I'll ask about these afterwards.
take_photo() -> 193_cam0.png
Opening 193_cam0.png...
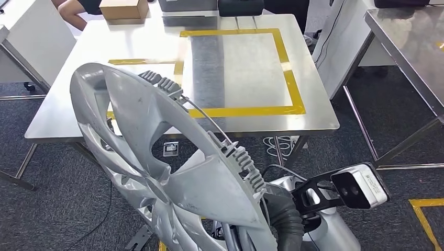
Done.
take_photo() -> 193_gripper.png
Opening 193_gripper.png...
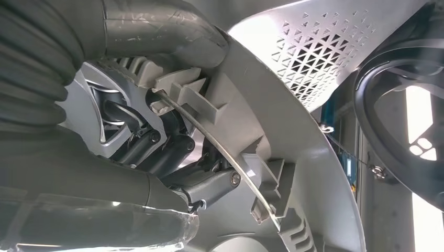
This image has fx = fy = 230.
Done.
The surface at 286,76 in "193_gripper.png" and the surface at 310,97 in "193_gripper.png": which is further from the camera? the surface at 310,97 in "193_gripper.png"
